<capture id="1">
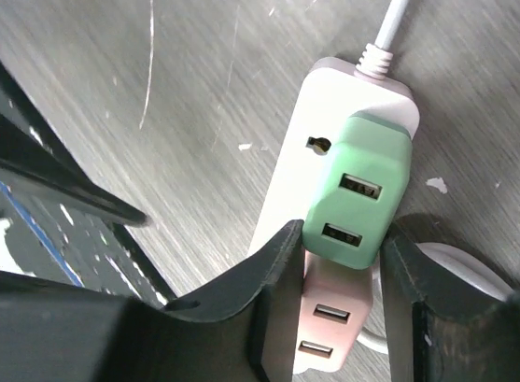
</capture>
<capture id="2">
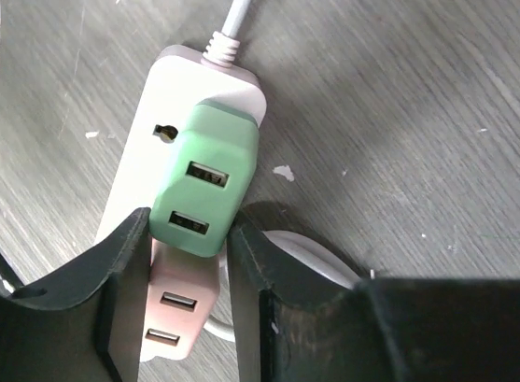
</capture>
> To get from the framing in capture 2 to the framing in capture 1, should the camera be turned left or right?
Left.
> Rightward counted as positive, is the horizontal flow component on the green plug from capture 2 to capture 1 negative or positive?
Positive.
